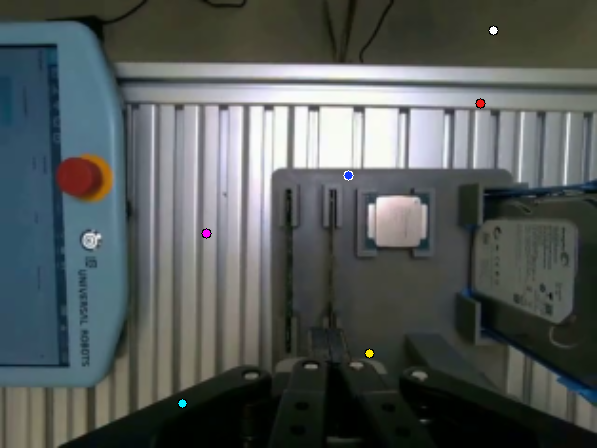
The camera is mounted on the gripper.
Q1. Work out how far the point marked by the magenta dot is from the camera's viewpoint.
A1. about 0.333 meters

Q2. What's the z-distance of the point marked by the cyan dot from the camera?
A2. about 0.087 meters

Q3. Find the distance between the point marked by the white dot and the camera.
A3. about 1.136 meters

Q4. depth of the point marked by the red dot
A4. about 0.320 meters

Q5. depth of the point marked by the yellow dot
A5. about 0.321 meters

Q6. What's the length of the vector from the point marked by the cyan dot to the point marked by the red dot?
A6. about 0.335 meters

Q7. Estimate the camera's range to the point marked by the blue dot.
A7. about 0.318 meters

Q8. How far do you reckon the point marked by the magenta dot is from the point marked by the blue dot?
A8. about 0.137 meters

